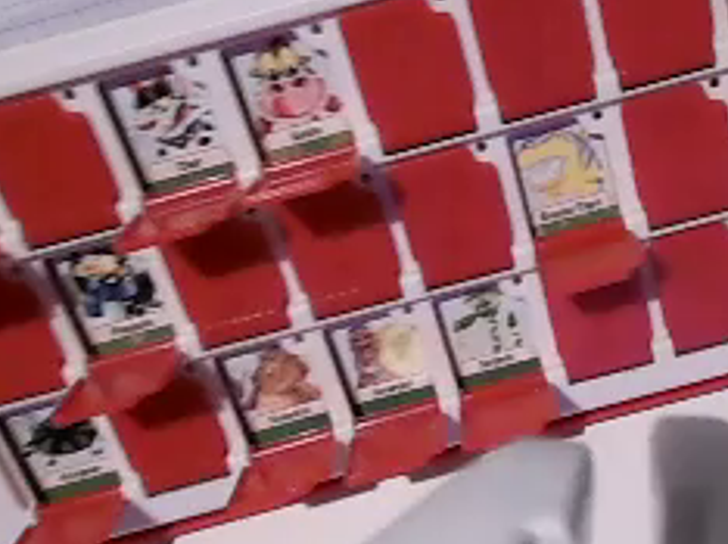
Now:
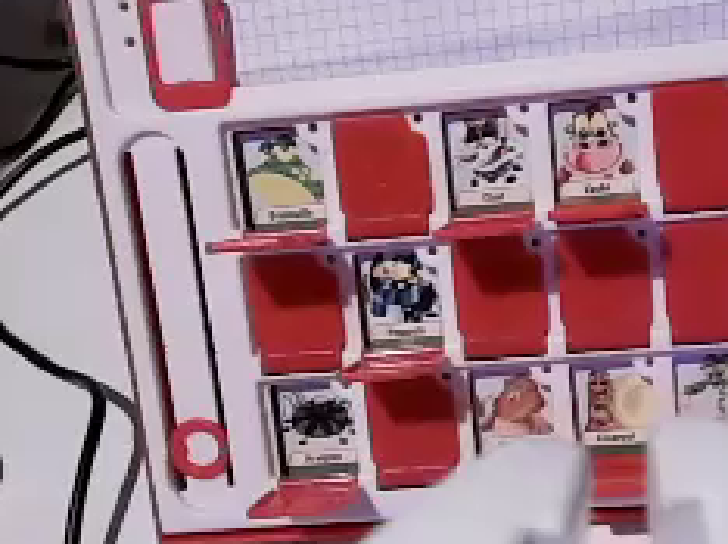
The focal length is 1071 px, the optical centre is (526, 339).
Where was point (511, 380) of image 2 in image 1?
[265, 355]
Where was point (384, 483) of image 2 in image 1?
[152, 488]
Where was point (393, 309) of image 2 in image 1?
[110, 306]
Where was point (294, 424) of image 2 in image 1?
[36, 446]
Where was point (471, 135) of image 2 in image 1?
[142, 99]
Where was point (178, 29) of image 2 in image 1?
out of view
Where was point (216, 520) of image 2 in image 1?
out of view
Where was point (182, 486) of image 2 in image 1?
out of view
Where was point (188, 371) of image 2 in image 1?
out of view
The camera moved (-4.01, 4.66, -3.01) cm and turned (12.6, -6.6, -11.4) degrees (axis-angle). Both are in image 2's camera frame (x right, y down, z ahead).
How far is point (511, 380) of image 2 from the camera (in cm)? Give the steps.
Match in image 1: (265, 355)
Lens distortion: small
Without the rotation = (265, 355) rotated by (-12.6, 6.6, 11.4) degrees = (366, 550)
Disparity in y = 550 - 380 = 170 px
Pixels from centre = 550 - 339 = 211 px
Depth = (focal length × move down - pixels from centre × move ahead) / disparity = (1071 × 4.66 - 211 × (-3.01)) / 170 = (4990.86 - (-635.11)) / 170 = 5625.97 / 170 = 33.1 cm
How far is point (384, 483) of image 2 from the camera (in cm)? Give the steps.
Match in image 1: (152, 488)
Lens distortion: small
Without the rotation = (152, 488) rotated by (-12.6, 6.6, 11.4) degrees = (225, 661)
Disparity in y = 661 - 483 = 178 px
Pixels from centre = 661 - 339 = 322 px
Depth = (focal length × move down - pixels from centre × move ahead) / disparity = (1071 × 4.66 - 322 × (-3.01)) / 178 = (4990.86 - (-969.22)) / 178 = 5960.08 / 178 = 33.5 cm
